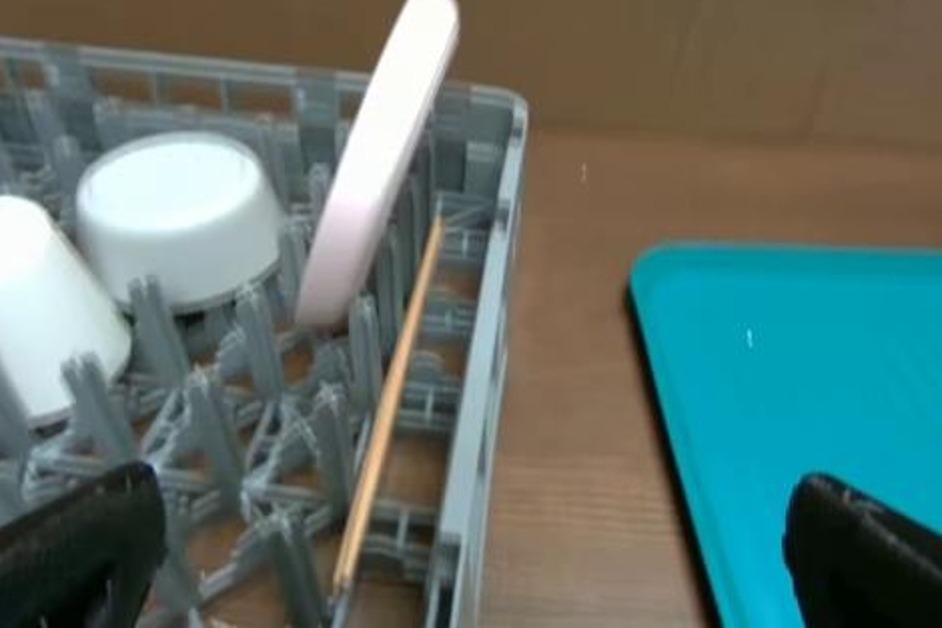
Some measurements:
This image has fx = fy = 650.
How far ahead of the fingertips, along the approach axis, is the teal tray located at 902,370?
26.7 centimetres

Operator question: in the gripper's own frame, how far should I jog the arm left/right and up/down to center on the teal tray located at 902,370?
Right 26.7 centimetres / down 16.4 centimetres

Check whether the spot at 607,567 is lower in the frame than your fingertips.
Yes

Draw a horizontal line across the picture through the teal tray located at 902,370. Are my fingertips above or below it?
Below

